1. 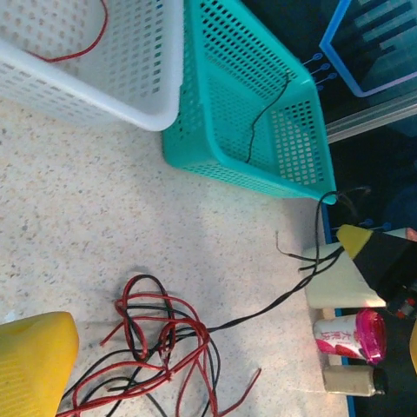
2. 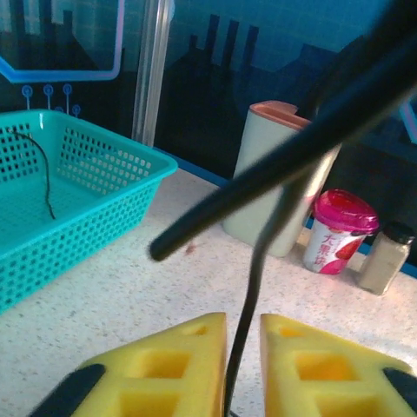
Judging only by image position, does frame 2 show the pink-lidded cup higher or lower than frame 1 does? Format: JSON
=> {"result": "higher"}
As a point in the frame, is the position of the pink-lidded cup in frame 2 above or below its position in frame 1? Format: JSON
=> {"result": "above"}
